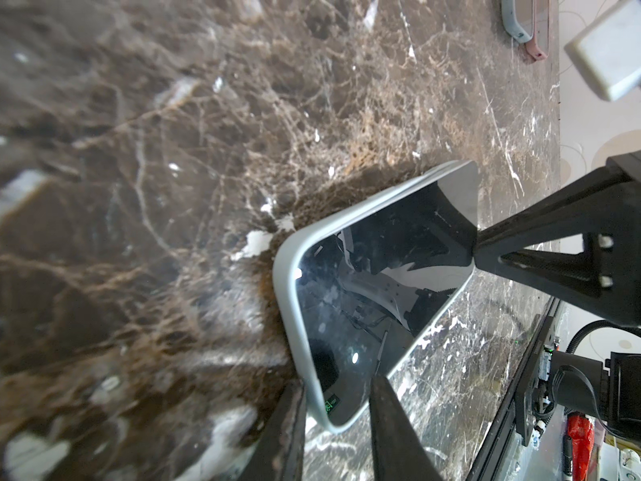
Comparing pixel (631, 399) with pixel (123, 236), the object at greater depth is pixel (631, 399).
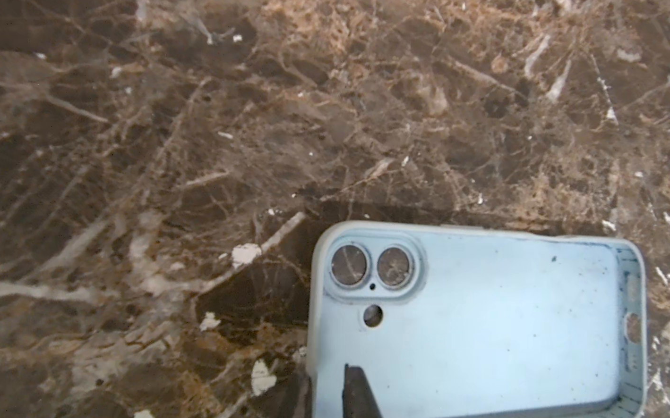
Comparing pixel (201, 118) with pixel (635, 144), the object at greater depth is pixel (635, 144).
